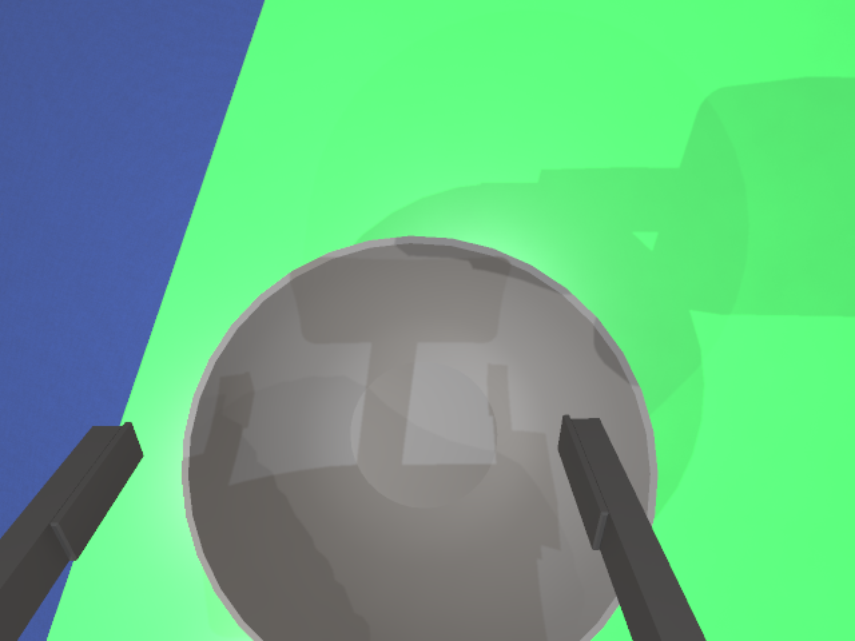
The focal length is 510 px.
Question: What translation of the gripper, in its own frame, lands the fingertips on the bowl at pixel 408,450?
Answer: Right by 0.009m / down by 0.119m / forward by 0.120m.

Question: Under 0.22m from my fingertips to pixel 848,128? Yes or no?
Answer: No.

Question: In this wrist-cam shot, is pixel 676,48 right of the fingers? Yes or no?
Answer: Yes.

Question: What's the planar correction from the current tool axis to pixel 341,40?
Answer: Left by 0.025m / up by 0.074m.

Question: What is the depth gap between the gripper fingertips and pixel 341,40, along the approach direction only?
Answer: 0.232m.

